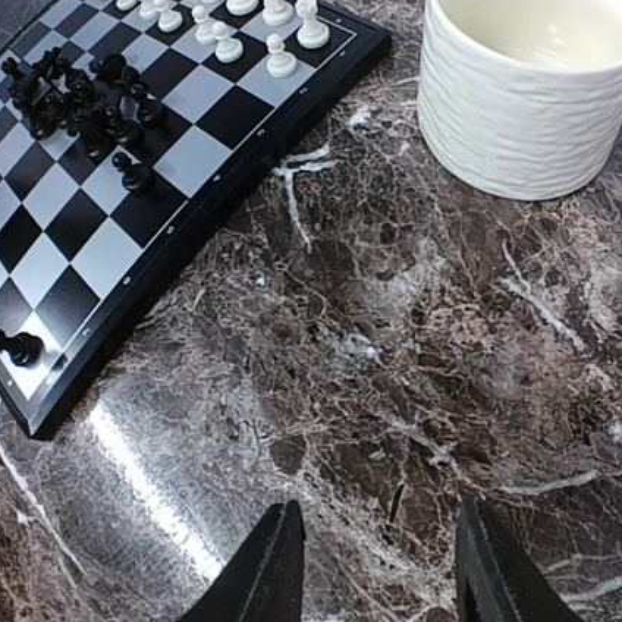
Which way should you move, and how far in each direction, so you point directly at the board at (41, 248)?
Options: right: 18 centimetres / up: 0 centimetres | left: 18 centimetres / up: 0 centimetres
=> left: 18 centimetres / up: 0 centimetres
Horizontal and vertical move so the jaws point at the cream mug?
Options: left: 8 centimetres / down: 10 centimetres | right: 8 centimetres / down: 10 centimetres | left: 8 centimetres / up: 10 centimetres | right: 8 centimetres / up: 10 centimetres
=> right: 8 centimetres / up: 10 centimetres
how far r the fingers from the black pawn at (25, 349)
Options: 20 centimetres | 159 centimetres | 40 centimetres | 80 centimetres
=> 20 centimetres
